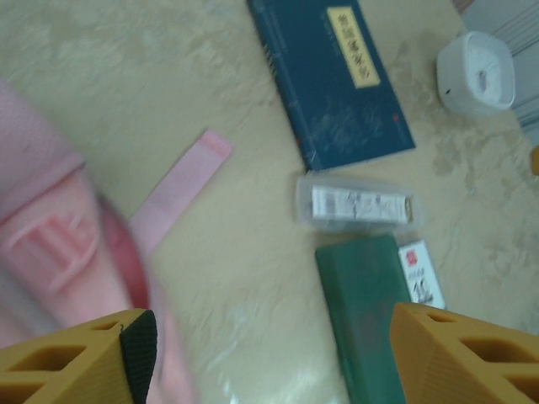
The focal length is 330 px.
i need the depth for the pink strap located at column 181, row 189
Report lengths in metres. Format: JSON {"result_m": 0.242}
What left-right shift would put the TCP in line with the pink strap located at column 181, row 189 (metres)? Format: JSON Use signs: + is right. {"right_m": -0.064}
